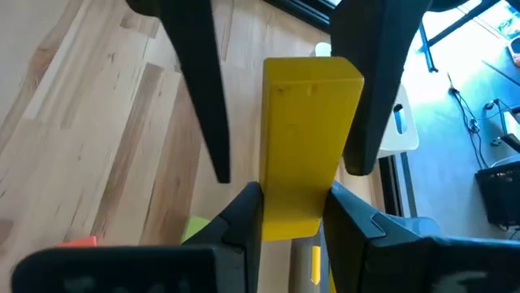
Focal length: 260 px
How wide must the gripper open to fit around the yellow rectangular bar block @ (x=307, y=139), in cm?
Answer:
2.6 cm
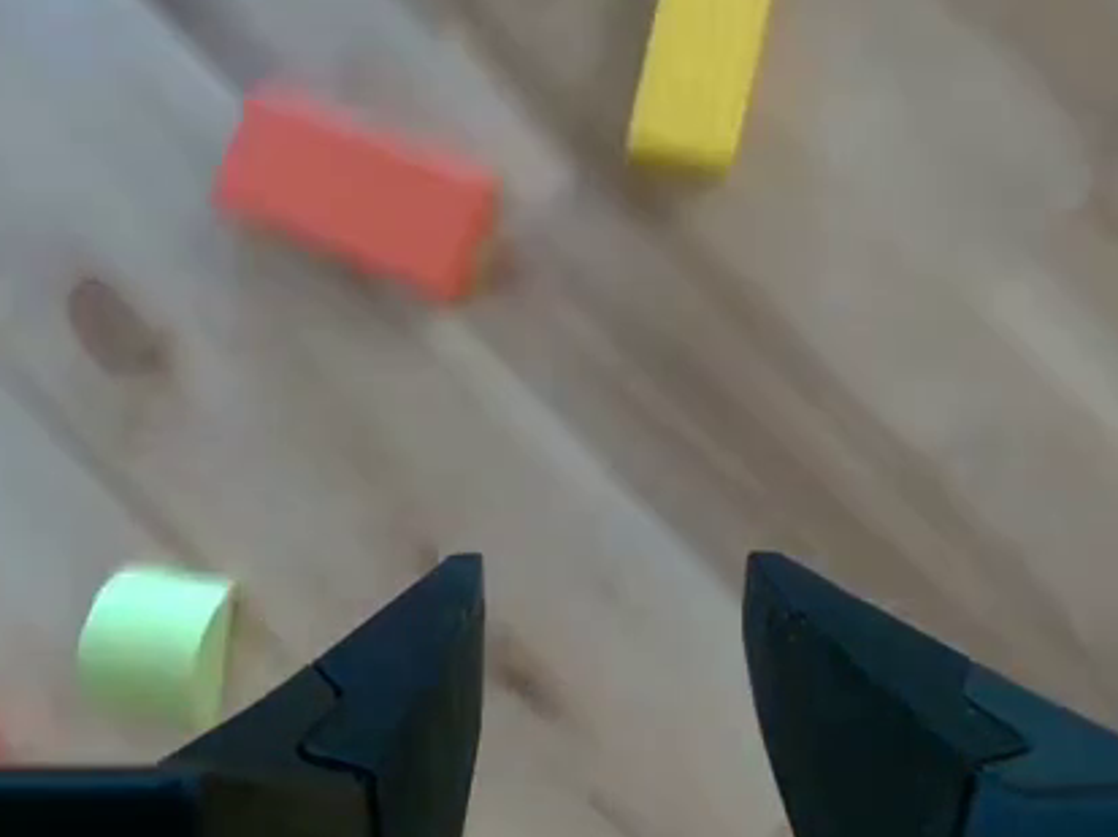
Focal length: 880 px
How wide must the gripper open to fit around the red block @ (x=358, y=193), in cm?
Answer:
3.2 cm
